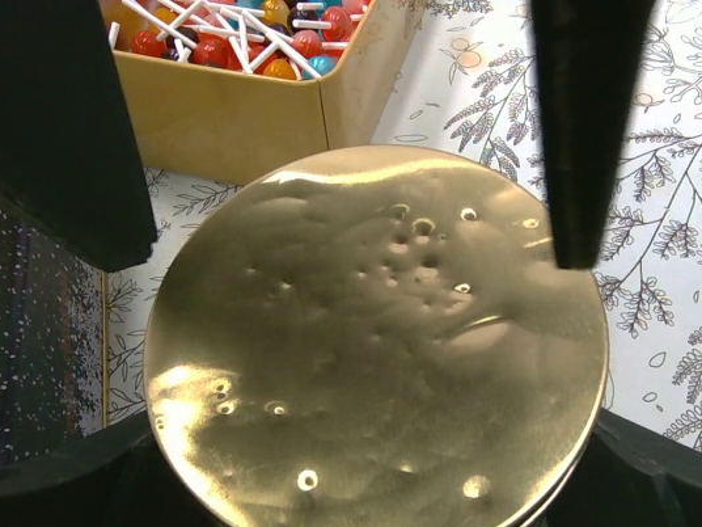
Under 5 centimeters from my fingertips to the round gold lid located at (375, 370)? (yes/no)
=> No.
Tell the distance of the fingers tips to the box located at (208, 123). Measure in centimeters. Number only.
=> 10.2
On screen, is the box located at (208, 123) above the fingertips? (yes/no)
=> Yes.
